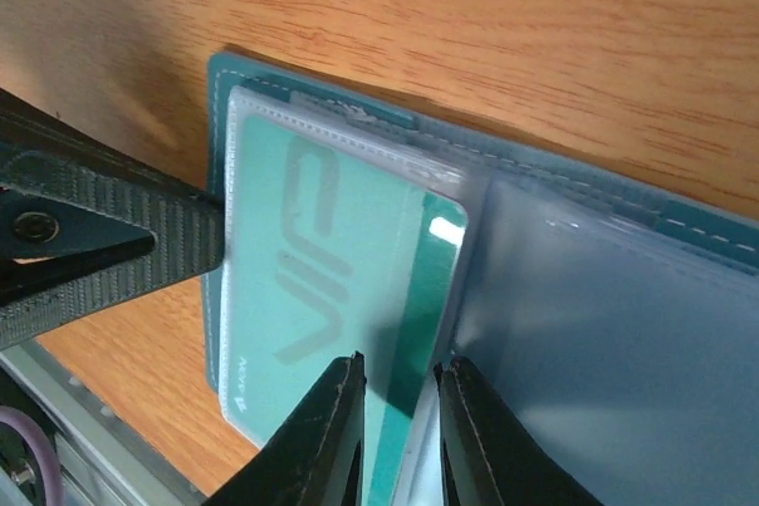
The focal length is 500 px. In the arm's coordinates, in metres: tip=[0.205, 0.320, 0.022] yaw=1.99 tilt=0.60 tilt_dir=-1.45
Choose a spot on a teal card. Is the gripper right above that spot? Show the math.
Teal card: pixel (342, 256)
Where the gripper would land: (408, 377)
Gap right in the picture ≈ -0.017 m
Gap up in the picture ≈ 0.022 m
Picture right, in the arm's axes = (cos(yaw), sin(yaw)) = (cos(1.99), sin(1.99)) = (-0.407, 0.913)
Picture up, in the arm's axes = (-sin(yaw), cos(yaw)) = (-0.913, -0.407)
Move = gap right × picture right + gap up × picture up = -0.017 × (-0.407, 0.913) + 0.022 × (-0.913, -0.407) = (-0.013, -0.024) m
New position = tip + move = (0.205, 0.320) + (-0.013, -0.024) = (0.192, 0.296) m
Distance to move = √((-0.013)² + (-0.024)²) = 0.027 m
Lined up (within 0.02 m)? 0.027 ≥ 0.02, so no
